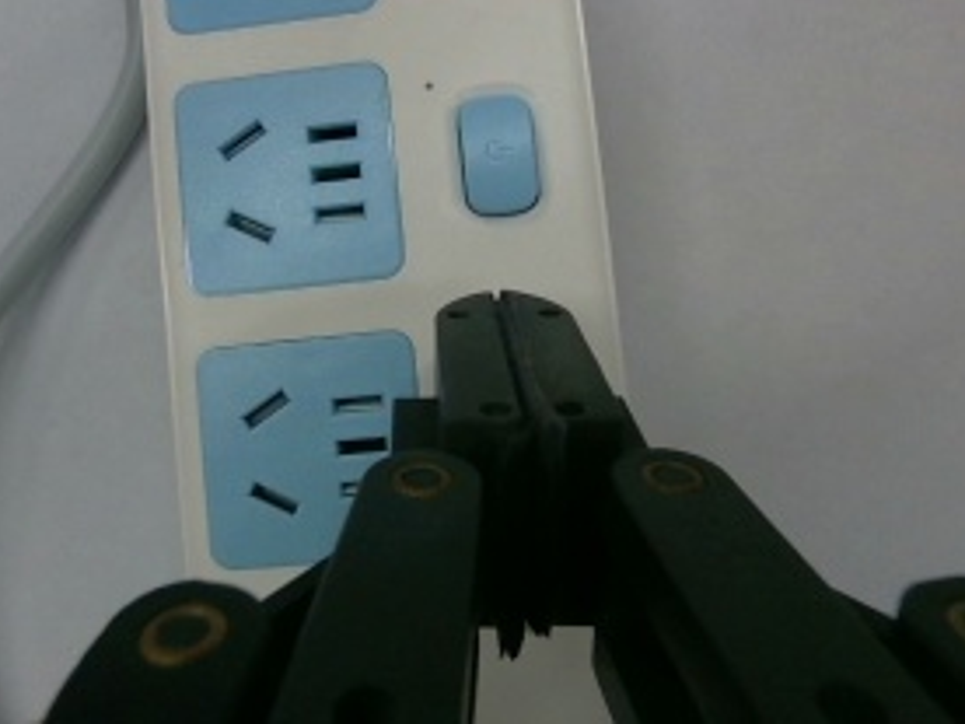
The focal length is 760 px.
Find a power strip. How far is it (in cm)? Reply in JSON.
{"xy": [372, 124], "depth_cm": 12.0}
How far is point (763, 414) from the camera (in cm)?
14.2
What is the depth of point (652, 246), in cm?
14.5
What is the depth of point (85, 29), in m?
0.154
